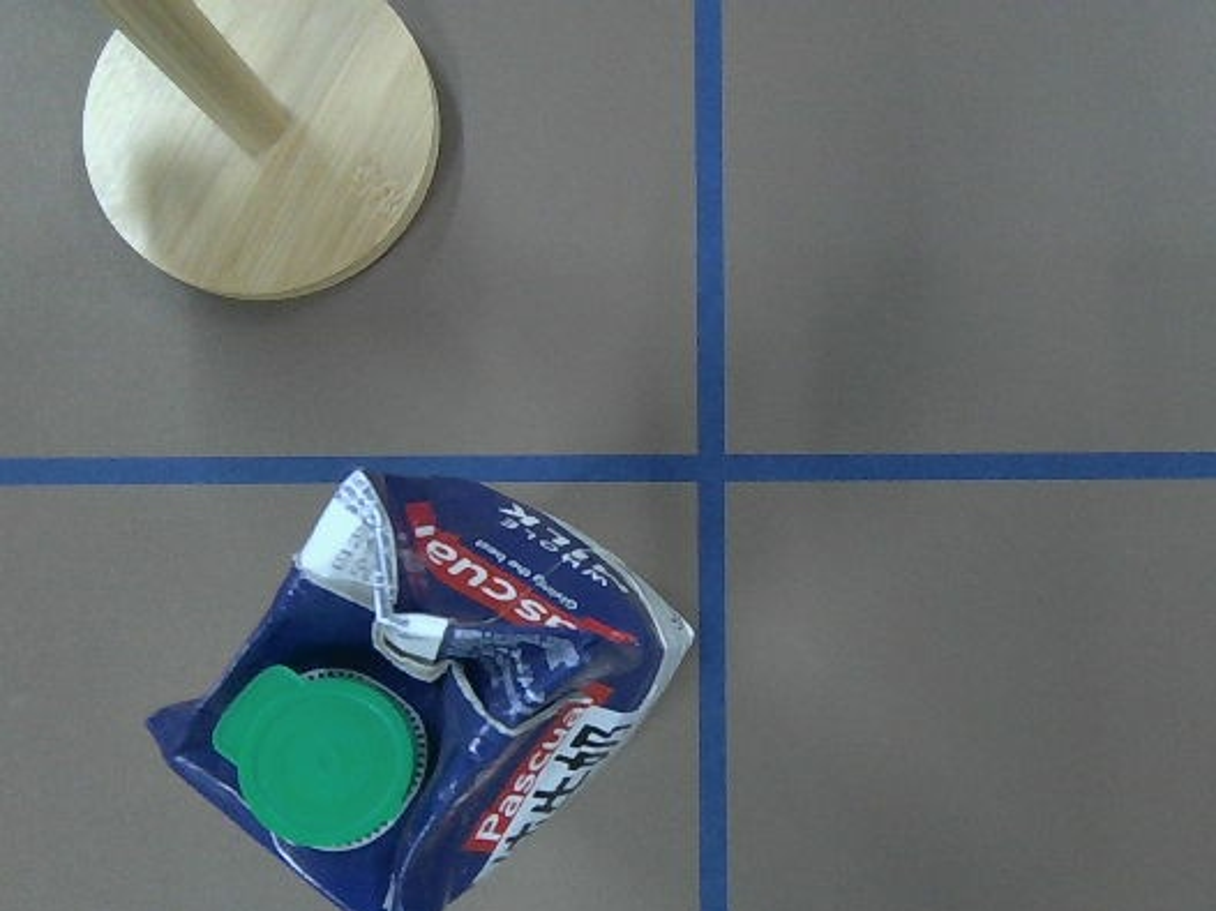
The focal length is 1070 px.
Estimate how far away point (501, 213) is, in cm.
40.1
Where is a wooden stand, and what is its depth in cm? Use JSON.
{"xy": [264, 132], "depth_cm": 38.0}
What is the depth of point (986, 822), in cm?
39.5
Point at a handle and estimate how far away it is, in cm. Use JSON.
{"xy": [176, 35], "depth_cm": 31.7}
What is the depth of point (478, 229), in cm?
40.1
